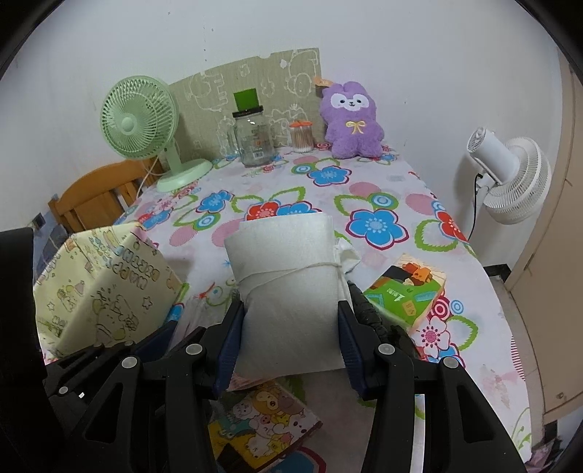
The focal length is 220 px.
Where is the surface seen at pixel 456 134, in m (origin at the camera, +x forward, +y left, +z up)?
(0.491, -0.523, 0.361)

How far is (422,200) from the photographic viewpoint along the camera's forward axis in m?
0.307

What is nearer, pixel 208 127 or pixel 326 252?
pixel 326 252

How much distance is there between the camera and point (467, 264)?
0.201 metres

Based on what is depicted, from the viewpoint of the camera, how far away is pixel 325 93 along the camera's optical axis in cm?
45.0

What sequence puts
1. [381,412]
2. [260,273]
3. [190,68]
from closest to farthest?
1. [381,412]
2. [260,273]
3. [190,68]

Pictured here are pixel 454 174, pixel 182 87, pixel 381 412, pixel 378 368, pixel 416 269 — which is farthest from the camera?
pixel 454 174

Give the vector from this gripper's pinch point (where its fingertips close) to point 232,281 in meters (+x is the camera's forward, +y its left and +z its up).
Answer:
(0.115, 0.065, 0.001)

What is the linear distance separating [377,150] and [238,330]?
48.2 centimetres

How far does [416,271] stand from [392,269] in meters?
0.023

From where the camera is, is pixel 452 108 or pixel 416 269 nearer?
pixel 416 269

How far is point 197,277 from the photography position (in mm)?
258

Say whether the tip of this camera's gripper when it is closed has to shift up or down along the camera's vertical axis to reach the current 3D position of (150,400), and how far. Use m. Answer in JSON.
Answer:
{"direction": "down", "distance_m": 0.020}

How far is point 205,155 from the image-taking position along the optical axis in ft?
2.062

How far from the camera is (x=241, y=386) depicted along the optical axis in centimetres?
13.6

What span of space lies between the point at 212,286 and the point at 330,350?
0.178 m

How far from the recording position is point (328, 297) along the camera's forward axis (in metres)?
0.109

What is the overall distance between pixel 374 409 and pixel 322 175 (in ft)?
1.256

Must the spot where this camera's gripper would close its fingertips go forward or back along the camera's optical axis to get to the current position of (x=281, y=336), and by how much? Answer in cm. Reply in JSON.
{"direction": "back", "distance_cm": 2.6}

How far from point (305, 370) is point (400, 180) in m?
0.372

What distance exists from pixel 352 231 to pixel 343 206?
6.1cm

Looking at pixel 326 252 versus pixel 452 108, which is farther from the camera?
pixel 452 108

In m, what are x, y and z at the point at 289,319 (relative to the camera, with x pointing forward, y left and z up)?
(0.104, 0.000, -0.034)

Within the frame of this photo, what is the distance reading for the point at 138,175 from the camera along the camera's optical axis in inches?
24.92

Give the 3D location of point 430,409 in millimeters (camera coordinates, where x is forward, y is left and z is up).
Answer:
(53, -51, -58)

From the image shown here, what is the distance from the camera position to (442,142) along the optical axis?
0.522 meters

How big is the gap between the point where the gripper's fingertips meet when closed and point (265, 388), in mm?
62
